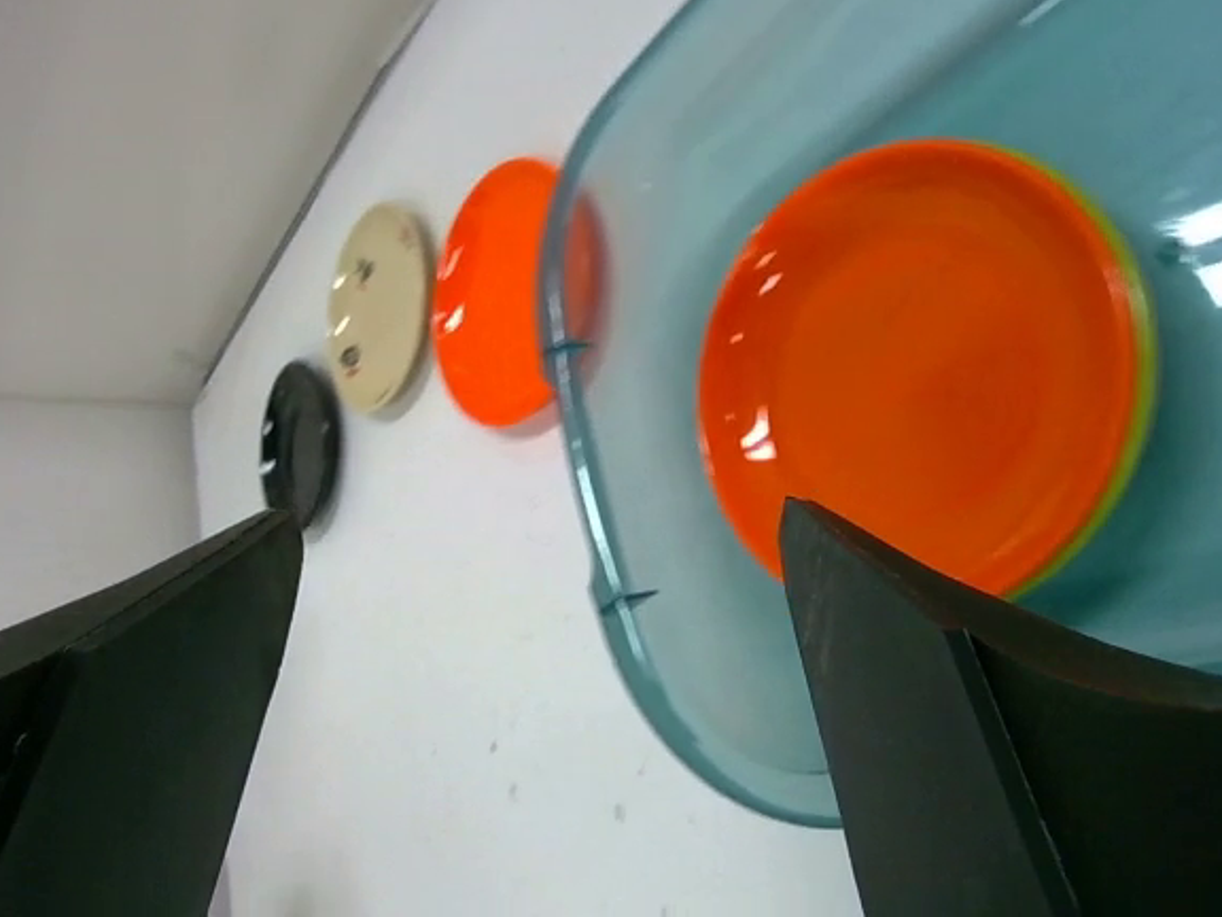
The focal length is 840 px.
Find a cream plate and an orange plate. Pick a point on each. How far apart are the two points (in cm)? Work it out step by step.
Cream plate: at (382, 281), depth ~ 61.6 cm
Orange plate: at (919, 364), depth ~ 25.0 cm
Gap in the image plane ~ 25.5 cm
Depth gap = 61.6 - 25.0 = 36.6 cm
Straight-line distance = sqrt(gap in the image plane**2 + depth gap**2) = sqrt(25.5**2 + 36.6**2) = 44.6 cm
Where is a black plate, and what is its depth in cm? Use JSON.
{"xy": [298, 461], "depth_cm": 71.7}
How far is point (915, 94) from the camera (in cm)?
29.7
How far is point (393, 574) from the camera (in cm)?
58.3
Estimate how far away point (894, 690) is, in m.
0.098
